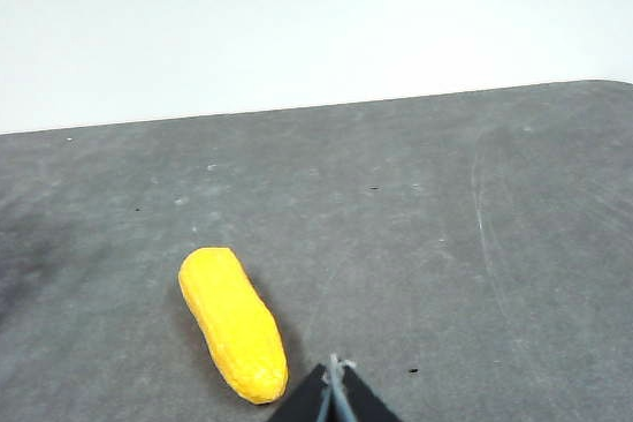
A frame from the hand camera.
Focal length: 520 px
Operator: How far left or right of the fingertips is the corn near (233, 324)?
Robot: Left 0.056m
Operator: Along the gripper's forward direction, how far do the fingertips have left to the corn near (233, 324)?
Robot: 0.139m
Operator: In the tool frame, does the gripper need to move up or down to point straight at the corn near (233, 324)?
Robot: Down
